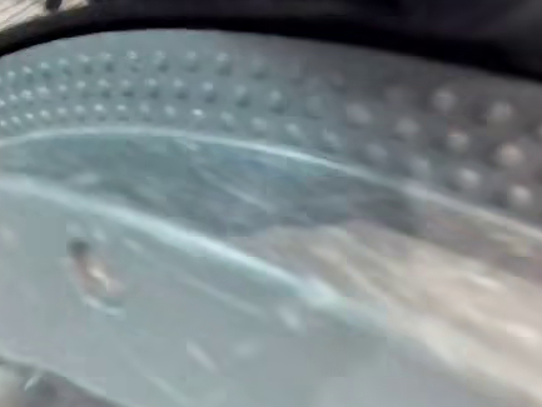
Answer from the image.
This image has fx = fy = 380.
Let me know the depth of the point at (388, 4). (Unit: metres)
0.06 m

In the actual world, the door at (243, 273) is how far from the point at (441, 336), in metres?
0.04 m

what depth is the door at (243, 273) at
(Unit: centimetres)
8 cm

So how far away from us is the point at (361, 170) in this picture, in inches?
3 in

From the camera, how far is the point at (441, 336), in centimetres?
7 cm

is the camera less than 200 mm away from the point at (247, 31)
Yes

